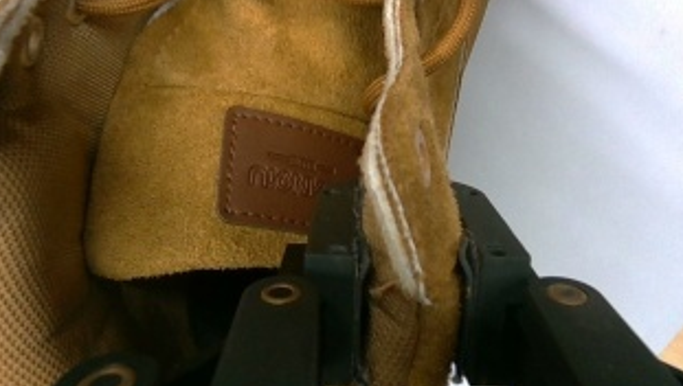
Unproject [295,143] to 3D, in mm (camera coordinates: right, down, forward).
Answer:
(-9, -10, 100)

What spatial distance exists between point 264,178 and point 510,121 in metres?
0.151

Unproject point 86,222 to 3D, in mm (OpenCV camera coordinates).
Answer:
(-46, 5, 88)

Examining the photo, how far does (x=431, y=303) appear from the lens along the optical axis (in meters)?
0.076

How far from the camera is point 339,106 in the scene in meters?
0.108

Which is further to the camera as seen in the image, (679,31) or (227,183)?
(679,31)

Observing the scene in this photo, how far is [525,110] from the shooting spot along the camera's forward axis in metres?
0.210

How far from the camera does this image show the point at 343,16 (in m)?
0.107

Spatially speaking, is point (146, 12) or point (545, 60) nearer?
point (146, 12)

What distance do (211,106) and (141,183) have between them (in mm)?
20

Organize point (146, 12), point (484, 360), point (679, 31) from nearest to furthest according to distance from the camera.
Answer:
point (484, 360) < point (146, 12) < point (679, 31)

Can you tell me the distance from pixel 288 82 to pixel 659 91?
0.184 m

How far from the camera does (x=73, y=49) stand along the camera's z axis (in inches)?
3.38

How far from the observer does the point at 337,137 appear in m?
0.107

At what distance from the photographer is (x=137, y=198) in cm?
8.9

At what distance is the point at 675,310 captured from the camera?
218 millimetres

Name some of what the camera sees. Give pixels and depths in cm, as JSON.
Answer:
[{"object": "boot", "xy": [220, 145], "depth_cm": 9.4}]

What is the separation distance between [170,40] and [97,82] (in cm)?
1.7
